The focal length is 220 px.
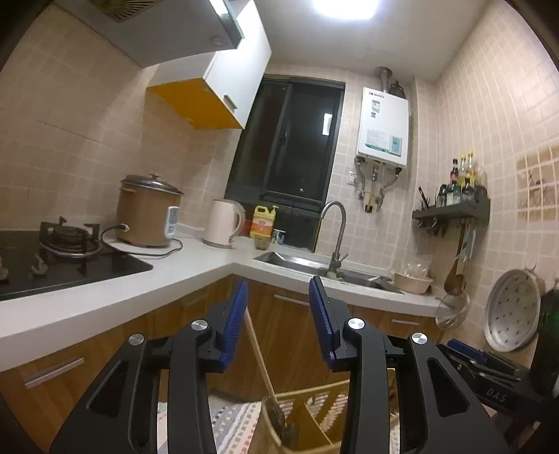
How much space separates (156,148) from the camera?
3.071ft

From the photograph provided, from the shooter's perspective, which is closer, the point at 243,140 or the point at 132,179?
the point at 132,179

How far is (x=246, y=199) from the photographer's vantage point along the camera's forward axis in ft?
4.873

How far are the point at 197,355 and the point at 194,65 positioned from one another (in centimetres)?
101.4

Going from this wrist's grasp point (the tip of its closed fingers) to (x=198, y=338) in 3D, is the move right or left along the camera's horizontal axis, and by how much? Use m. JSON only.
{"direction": "left", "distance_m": 0.031}

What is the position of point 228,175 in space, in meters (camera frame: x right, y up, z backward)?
(-0.364, 0.388, -1.448)

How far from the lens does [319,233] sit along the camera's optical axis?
1.359m

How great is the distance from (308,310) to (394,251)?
81.7 cm

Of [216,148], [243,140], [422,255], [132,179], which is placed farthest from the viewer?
[243,140]

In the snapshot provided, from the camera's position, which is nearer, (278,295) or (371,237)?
(278,295)

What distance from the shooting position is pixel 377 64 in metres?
1.143

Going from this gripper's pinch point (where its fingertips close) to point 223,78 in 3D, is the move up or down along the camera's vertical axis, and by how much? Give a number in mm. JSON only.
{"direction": "up", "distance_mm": 727}

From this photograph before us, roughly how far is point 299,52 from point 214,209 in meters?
1.396

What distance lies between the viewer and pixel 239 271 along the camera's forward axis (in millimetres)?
828

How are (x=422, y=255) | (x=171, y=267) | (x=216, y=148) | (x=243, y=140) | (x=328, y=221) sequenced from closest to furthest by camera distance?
(x=171, y=267) → (x=422, y=255) → (x=216, y=148) → (x=328, y=221) → (x=243, y=140)

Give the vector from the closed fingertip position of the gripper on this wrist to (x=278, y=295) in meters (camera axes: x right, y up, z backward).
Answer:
(-0.007, -0.218, -0.679)

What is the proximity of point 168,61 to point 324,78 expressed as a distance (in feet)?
3.847

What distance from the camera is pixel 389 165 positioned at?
121.0cm

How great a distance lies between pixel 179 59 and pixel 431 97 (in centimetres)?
163.7

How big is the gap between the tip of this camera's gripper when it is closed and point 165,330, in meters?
0.504

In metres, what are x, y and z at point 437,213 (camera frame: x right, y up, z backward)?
(0.716, 0.078, -0.781)

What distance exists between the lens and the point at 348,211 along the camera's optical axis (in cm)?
132.6

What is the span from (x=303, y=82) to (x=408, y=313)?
5.529 feet

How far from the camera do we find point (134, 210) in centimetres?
61.4

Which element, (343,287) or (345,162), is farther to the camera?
(345,162)

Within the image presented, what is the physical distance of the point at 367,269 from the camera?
1.280 metres

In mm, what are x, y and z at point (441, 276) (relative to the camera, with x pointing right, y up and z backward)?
(827, -238, -851)
